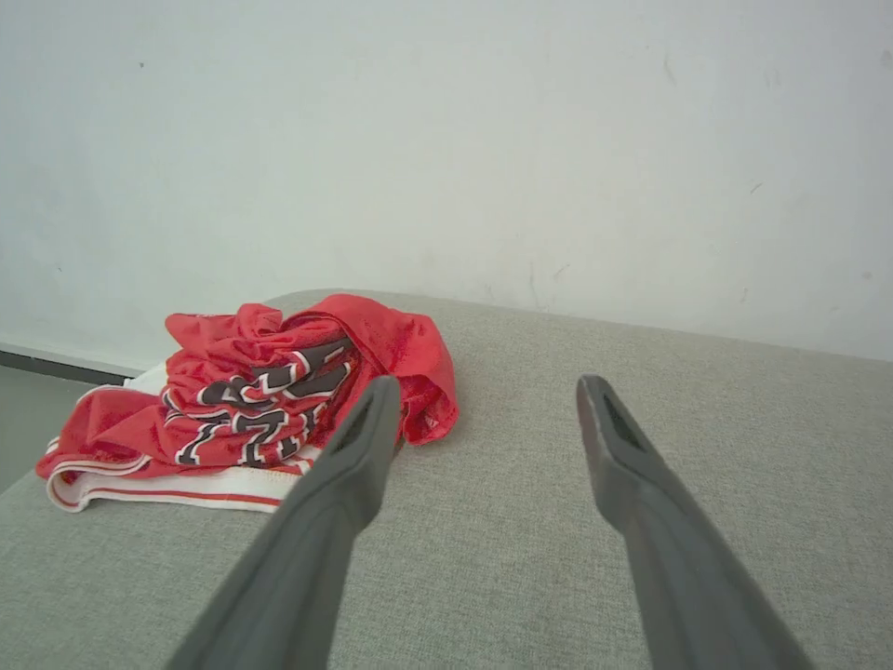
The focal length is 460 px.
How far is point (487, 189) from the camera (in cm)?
56.9
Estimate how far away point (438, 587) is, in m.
0.212
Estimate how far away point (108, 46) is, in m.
0.569
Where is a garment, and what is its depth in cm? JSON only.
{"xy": [255, 395], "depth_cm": 25.4}
